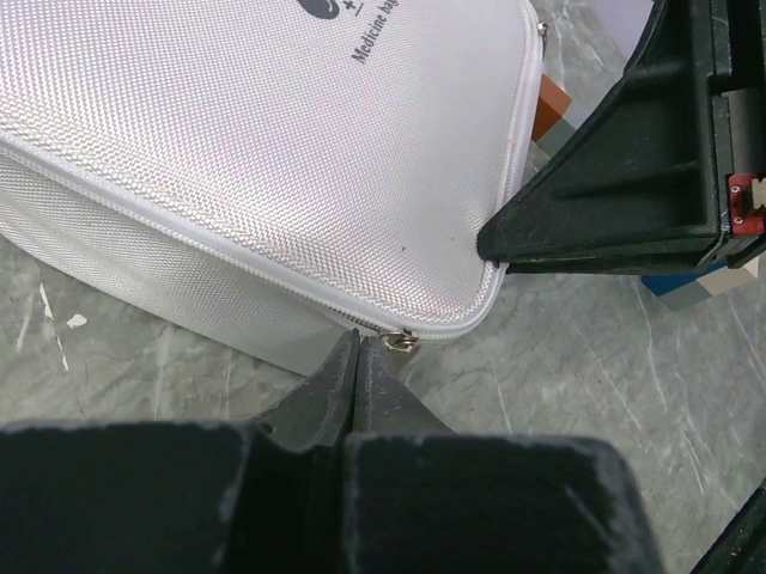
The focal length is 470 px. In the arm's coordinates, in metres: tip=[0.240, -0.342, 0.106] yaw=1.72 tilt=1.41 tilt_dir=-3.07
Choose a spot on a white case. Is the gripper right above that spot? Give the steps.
White case: pixel (278, 173)
Going straight down, the gripper lands at: (287, 410)
Error right in the image ≈ -0.036 m
Error up in the image ≈ 0.051 m
Image right, in the arm's axes = (cos(yaw), sin(yaw)) = (cos(1.72), sin(1.72)) = (-0.149, 0.989)
Image up, in the arm's axes = (-sin(yaw), cos(yaw)) = (-0.989, -0.149)
Move = error right × image right + error up × image up = -0.036 × (-0.149, 0.989) + 0.051 × (-0.989, -0.149) = (-0.045, -0.043) m
Target = tip + move = (0.240, -0.342) + (-0.045, -0.043) = (0.195, -0.385) m
Length of the move = √((-0.045)² + (-0.043)²) = 0.062 m
Lined up (within 0.02 m)? 0.062 ≥ 0.02, so no
